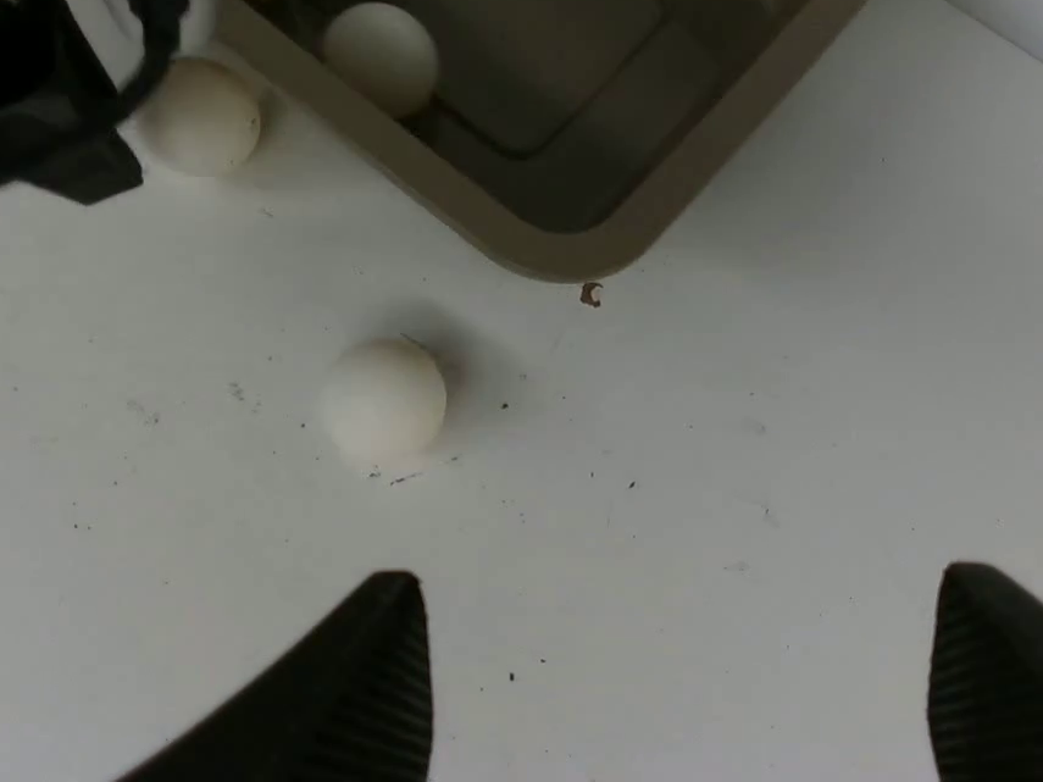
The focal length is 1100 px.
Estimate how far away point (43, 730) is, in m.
0.336
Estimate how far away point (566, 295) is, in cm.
41.3
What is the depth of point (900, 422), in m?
0.423
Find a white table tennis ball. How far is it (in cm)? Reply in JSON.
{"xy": [377, 45], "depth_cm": 38.5}
